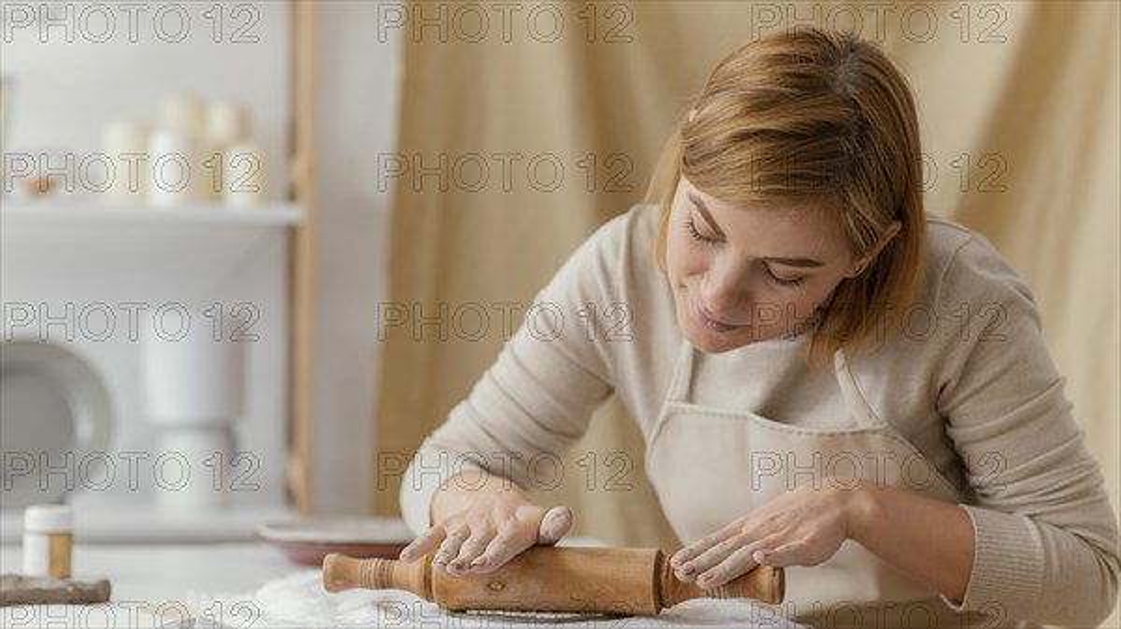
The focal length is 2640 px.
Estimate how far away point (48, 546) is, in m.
2.83
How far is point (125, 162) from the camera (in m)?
3.42
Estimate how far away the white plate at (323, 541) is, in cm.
301.2
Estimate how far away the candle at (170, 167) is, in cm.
337.0
